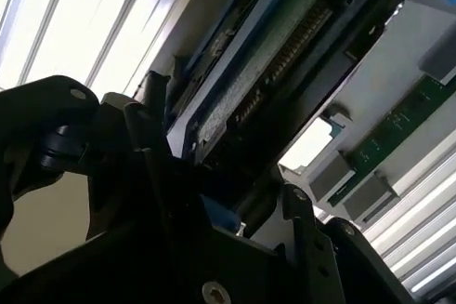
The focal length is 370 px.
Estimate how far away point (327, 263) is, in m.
0.089
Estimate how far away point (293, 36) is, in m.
0.086
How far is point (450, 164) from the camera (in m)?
0.278
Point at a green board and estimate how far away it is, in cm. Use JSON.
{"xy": [429, 94], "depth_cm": 22.7}
